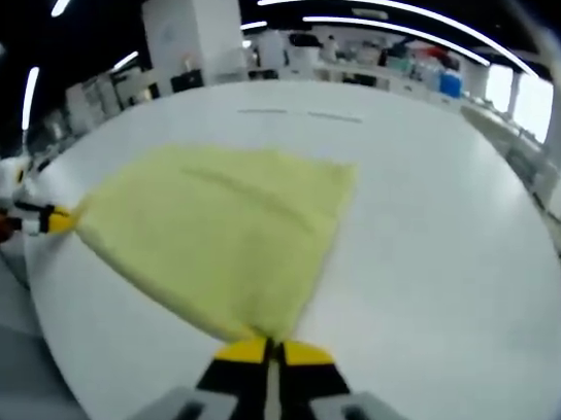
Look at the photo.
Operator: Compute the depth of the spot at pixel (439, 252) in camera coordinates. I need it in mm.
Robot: 140 millimetres
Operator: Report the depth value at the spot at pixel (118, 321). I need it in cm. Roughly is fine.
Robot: 12 centimetres
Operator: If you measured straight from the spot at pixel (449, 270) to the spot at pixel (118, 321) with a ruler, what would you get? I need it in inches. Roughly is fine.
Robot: 10 inches
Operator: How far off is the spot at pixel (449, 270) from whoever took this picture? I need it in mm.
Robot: 128 millimetres
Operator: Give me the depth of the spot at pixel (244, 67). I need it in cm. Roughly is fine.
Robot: 216 centimetres
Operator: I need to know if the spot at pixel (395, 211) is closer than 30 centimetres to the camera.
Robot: Yep
